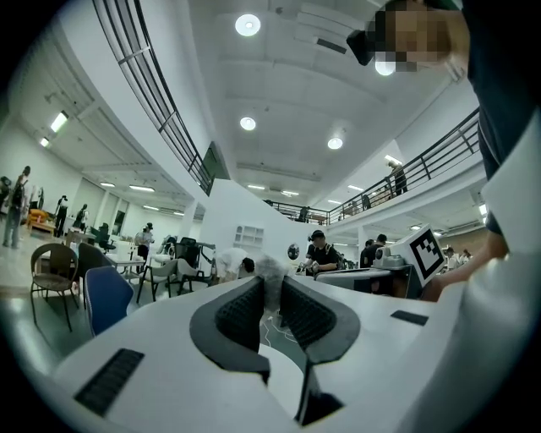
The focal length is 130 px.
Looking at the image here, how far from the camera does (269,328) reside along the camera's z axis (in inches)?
74.09

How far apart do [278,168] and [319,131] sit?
3.915 metres

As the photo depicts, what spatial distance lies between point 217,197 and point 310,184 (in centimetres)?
729.5

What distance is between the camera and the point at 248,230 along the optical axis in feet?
17.459

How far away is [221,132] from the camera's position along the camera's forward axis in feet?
17.421

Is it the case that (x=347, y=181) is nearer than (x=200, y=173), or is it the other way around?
(x=200, y=173)

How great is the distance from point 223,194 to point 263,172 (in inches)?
178.41

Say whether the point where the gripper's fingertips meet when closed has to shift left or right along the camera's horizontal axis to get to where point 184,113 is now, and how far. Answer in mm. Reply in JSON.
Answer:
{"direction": "left", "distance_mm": 2784}

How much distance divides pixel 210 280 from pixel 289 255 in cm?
335.4

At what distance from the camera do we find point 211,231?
5209 millimetres

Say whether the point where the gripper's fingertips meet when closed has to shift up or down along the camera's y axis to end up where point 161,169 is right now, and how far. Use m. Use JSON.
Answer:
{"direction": "up", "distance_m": 1.180}

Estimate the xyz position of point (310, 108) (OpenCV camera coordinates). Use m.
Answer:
(1.664, -4.573, 4.451)

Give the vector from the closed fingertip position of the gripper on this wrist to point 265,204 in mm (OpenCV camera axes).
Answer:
(-336, -537, 5824)

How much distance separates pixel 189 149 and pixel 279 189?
8529 millimetres

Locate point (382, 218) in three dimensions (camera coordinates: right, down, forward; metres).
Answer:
(4.312, 0.160, 4.075)

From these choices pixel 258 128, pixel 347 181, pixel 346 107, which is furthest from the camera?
pixel 347 181

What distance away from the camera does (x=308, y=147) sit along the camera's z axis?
6.577 m

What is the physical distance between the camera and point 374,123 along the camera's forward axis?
4.103 meters

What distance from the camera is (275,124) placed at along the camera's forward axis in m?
5.499

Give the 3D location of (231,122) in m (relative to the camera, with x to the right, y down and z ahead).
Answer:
(-2.072, -4.698, 5.497)

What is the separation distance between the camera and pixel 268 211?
586.2 centimetres

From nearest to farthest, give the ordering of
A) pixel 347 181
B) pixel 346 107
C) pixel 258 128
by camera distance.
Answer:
pixel 346 107 < pixel 258 128 < pixel 347 181

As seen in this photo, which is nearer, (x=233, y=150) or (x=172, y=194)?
(x=172, y=194)

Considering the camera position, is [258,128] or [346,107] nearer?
[346,107]

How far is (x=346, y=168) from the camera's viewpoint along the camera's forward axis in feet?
23.429

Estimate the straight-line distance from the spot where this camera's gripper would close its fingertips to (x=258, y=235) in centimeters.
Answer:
533.9

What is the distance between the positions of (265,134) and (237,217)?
4.605 meters
